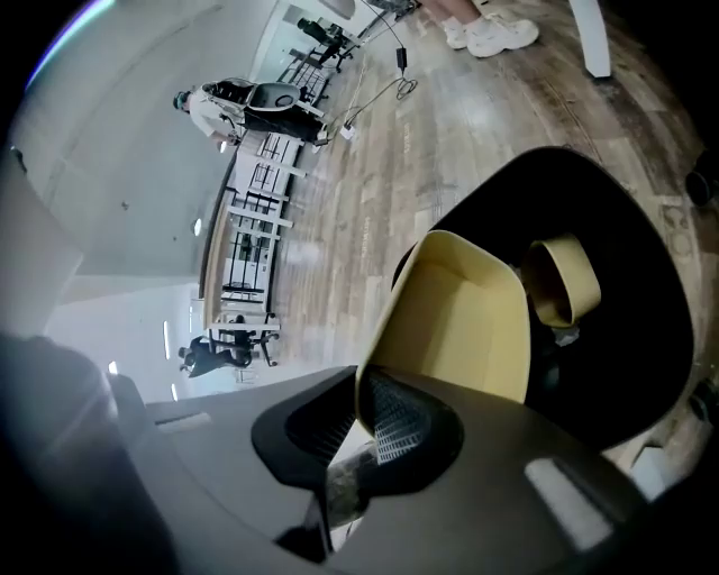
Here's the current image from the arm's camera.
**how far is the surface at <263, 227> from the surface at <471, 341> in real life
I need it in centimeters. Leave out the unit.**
276.0

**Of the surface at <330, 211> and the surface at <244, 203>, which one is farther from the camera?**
surface at <244, 203>

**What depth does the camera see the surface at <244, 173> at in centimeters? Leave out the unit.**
145.7

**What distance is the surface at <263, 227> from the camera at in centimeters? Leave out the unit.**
223.7

